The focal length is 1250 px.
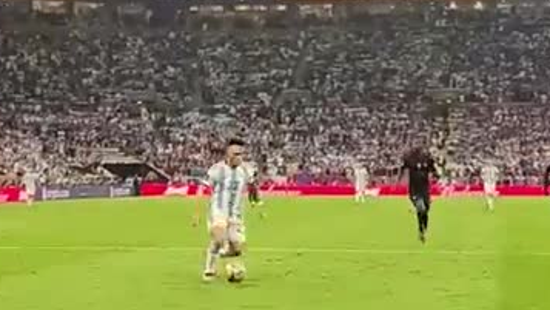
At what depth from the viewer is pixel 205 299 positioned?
1701cm

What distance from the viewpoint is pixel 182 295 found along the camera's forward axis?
17.6m

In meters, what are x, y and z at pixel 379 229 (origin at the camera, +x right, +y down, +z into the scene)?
(2.99, 2.11, 35.85)

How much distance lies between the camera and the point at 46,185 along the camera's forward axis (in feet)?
232

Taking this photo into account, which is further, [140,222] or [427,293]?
[140,222]

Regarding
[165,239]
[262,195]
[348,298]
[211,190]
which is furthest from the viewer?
[262,195]

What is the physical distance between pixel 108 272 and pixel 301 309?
6.67 meters

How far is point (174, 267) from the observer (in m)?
22.5

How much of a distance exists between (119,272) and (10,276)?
1894mm

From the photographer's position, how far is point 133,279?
20.1m

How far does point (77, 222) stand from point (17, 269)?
1835cm

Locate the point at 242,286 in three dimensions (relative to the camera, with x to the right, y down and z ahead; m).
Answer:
(-0.49, 1.98, 19.01)

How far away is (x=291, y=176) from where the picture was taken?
7944 centimetres

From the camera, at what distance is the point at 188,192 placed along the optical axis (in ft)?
242

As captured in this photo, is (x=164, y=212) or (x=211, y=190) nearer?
(x=211, y=190)

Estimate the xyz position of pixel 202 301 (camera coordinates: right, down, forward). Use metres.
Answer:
(-0.97, 1.96, 16.80)

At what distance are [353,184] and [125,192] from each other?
13.6m

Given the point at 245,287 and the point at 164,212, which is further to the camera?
the point at 164,212

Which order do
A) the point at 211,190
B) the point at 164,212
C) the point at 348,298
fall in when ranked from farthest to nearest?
the point at 164,212 > the point at 211,190 > the point at 348,298

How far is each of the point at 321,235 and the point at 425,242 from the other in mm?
4112

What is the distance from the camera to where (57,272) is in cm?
2161

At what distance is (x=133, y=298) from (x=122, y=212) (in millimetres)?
32202

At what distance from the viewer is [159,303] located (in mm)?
16599
